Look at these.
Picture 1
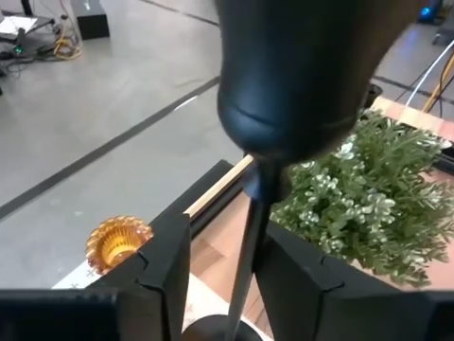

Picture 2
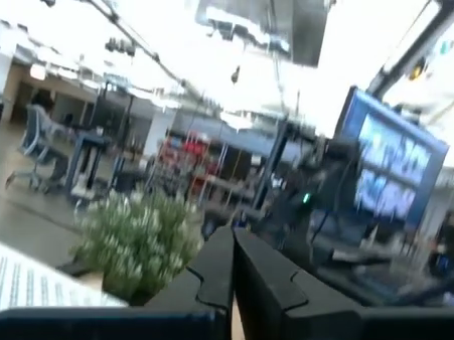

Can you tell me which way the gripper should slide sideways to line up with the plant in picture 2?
Left.

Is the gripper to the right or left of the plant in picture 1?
Left.

